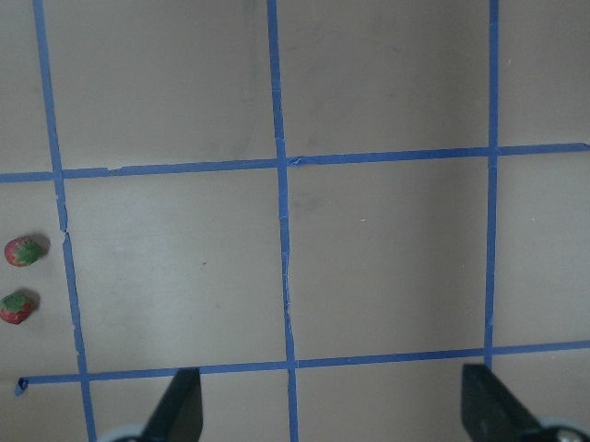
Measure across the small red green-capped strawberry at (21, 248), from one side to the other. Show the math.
Real span ~ 2.9 cm
Opposite edges: (18, 239), (27, 265)
Span in pixels = sqrt((27 - 18)**2 + (265 - 239)**2) = 28 px
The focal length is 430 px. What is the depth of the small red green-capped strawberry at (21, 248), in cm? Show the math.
Depth = focal length * real span / span in pixels = 430 * 2.9 / 28 = 44.5 cm
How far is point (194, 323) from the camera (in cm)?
49.8
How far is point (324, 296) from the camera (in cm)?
49.7
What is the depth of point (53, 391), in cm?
50.5
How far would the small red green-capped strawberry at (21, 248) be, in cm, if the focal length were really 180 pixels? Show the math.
Depth = focal length * real span / span in pixels = 180 * 2.9 / 28 = 18.6 cm
